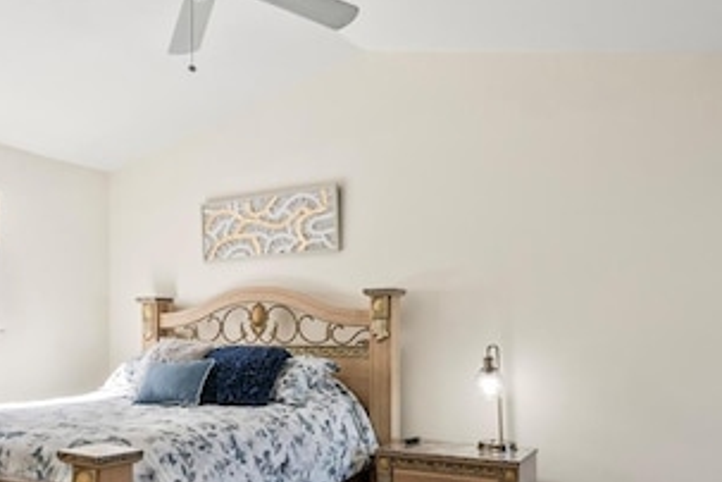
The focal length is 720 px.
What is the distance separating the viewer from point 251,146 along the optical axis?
463cm

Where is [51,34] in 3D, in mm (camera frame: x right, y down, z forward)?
(-1462, -961, 3342)

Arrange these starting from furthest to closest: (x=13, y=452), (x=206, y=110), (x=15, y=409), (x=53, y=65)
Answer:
(x=206, y=110) > (x=53, y=65) > (x=15, y=409) > (x=13, y=452)

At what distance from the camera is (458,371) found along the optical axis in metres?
3.88

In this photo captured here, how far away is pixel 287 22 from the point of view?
3773 mm

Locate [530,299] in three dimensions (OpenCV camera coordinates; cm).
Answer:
(83, 31, 377)

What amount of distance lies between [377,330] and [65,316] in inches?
85.7

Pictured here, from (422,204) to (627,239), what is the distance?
3.41 feet

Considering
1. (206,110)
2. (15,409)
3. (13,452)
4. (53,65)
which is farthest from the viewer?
(206,110)

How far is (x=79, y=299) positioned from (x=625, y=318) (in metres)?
3.36

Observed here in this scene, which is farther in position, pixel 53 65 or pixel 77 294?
pixel 77 294

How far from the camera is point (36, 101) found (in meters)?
3.88

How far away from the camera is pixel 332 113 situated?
4.40m

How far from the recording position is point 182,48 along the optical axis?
10.3 feet

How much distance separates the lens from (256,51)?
13.2 feet

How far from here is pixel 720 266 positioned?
346 centimetres

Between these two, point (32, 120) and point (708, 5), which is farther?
point (32, 120)

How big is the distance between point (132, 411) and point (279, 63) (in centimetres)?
219

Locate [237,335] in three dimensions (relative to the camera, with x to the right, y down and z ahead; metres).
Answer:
(-0.79, 0.60, 4.43)

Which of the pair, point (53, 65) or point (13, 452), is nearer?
point (13, 452)

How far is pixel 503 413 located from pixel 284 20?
228cm

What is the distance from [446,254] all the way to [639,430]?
4.18ft

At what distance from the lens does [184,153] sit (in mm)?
4839
